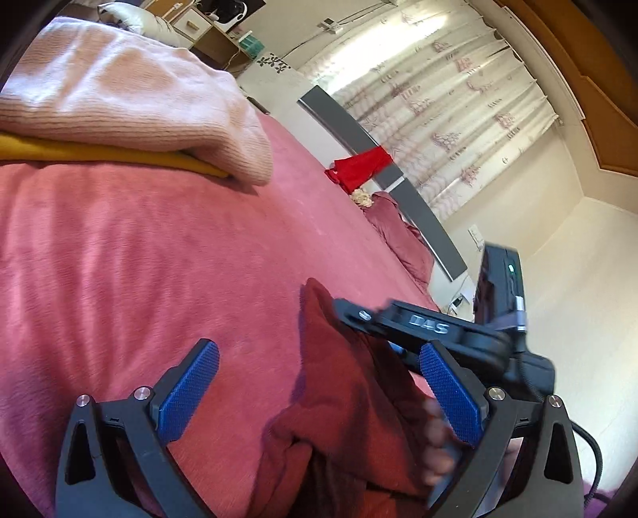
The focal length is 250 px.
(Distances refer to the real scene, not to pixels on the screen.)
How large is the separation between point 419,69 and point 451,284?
1.745 meters

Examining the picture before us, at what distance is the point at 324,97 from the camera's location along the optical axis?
1.438 m

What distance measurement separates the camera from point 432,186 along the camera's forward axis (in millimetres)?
1599

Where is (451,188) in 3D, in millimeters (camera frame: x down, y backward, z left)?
(-602, -1576, -989)

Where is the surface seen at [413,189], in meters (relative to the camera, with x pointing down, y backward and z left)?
(-0.573, -1.619, -0.685)

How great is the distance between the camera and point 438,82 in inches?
50.53

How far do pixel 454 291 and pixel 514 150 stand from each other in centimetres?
131.4

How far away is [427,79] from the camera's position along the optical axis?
1.291 metres

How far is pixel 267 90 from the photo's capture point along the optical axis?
142.2 centimetres

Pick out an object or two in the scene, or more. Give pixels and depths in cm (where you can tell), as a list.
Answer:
- pale pink knit sweater (119,91)
- grey headboard (359,131): 151.4 cm
- bed (139,247)
- dark red garment (351,398)
- bright red garment (359,167): 151.9 cm
- mustard-yellow garment (99,153)

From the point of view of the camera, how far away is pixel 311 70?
1.373m

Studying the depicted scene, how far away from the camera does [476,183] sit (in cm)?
150.4

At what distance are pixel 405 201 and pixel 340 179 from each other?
20.44 inches

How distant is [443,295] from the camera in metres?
1.837

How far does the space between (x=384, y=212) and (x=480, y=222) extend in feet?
2.681
